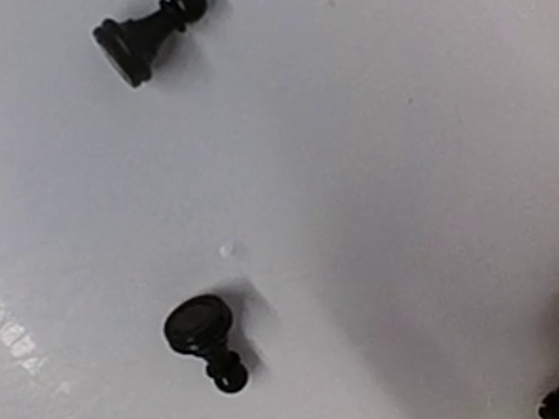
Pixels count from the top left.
Between the spot at (548, 298) and the spot at (35, 101), the greater distance from the camera belongs to the spot at (548, 298).
The distance separating the spot at (351, 228) and the spot at (487, 137) is roughly 3.8 cm.
In camera coordinates, the spot at (487, 137) has a depth of 14.5 cm.
The spot at (46, 330) and the spot at (213, 402) are 4.4 cm apart.
The spot at (46, 330) sits 14.7 cm from the camera.
Along the camera's viewing axis, the spot at (351, 228) is 14.7 cm out.
